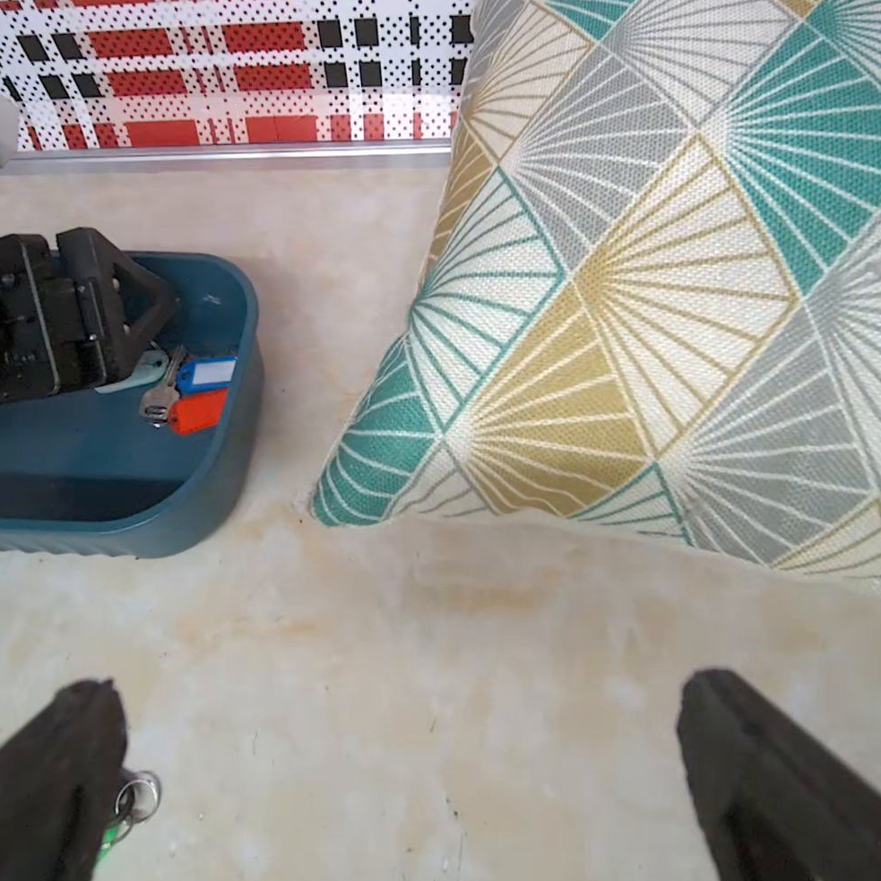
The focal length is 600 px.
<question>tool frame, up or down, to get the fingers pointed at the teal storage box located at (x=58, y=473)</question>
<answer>Down</answer>
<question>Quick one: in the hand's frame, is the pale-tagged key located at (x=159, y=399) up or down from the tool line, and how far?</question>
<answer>0.092 meters down</answer>
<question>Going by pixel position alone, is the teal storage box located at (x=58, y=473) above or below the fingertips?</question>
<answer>Above</answer>
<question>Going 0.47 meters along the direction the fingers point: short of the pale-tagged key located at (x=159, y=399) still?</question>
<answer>No</answer>
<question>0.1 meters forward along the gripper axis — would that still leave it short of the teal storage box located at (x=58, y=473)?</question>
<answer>Yes</answer>
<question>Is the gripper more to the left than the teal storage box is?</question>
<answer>No</answer>
